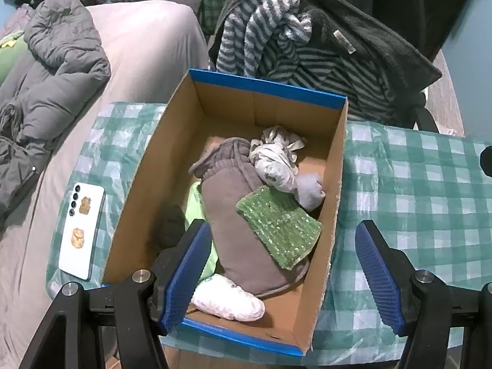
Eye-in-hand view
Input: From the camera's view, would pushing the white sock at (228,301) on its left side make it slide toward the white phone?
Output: no
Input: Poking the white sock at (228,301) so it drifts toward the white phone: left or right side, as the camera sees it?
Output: right
